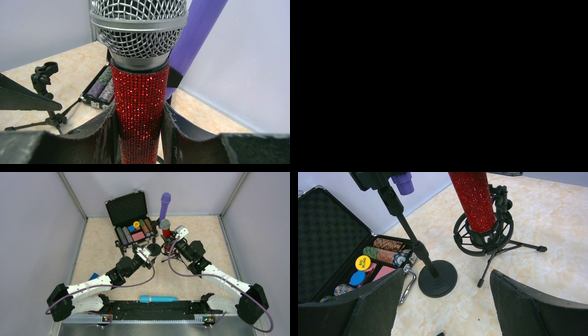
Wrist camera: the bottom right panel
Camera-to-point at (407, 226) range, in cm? 25.5cm
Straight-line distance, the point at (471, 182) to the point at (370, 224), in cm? 53.2cm
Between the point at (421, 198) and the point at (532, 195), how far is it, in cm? 45.3cm
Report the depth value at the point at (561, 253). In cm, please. 36.3cm
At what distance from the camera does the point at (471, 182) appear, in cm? 16.9cm
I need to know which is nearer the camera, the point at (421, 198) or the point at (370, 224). The point at (370, 224)
